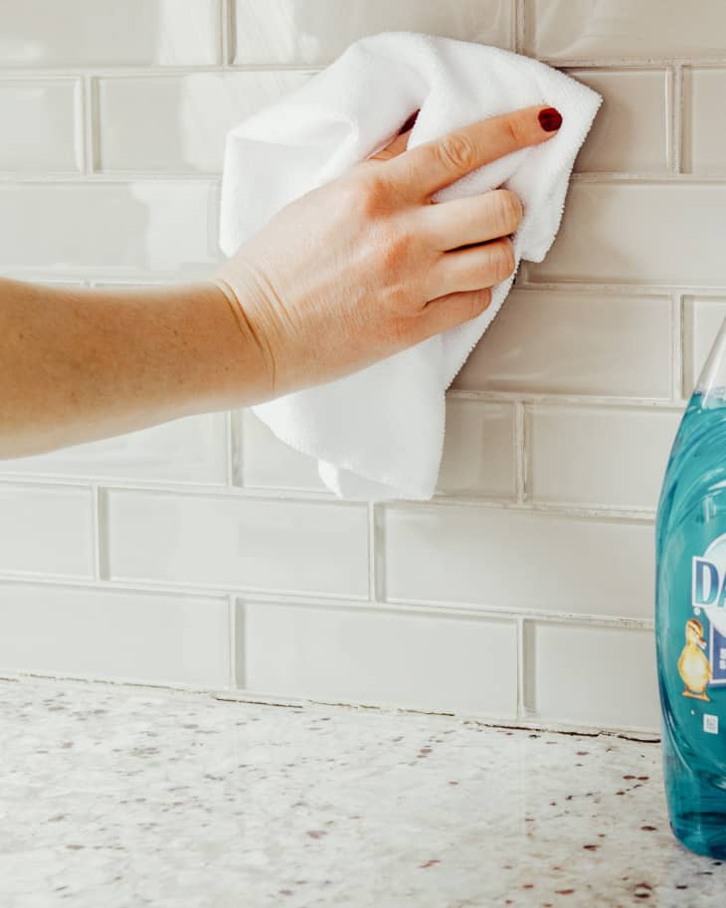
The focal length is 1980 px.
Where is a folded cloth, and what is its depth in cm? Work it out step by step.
Pixel: (347, 131)
Opposite edges: (347, 497), (431, 36)
Span in the image = sqrt((431 - 347)^2 + (497 - 36)^2) = 469 px
Real span ≈ 24.0 cm
Depth = focal length * real span / span in the image = 1980 * 24.0 / 469 = 101.3 cm
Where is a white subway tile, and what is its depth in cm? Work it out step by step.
Pixel: (379, 658)
Opposite edges: (240, 644), (516, 670)
Span in the image = sqrt((516 - 240)^2 + (670 - 644)^2) = 277 px
Real span ≈ 15.4 cm
Depth = focal length * real span / span in the image = 1980 * 15.4 / 277 = 110.1 cm
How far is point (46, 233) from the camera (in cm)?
112.2
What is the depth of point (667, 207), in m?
1.01
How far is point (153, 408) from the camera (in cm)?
94.0
